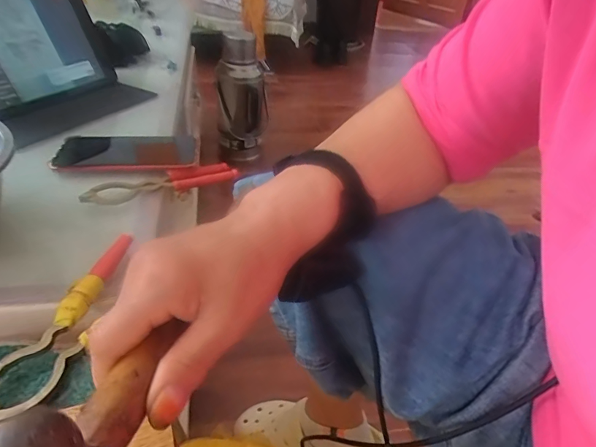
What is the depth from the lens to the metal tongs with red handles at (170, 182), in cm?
45.7
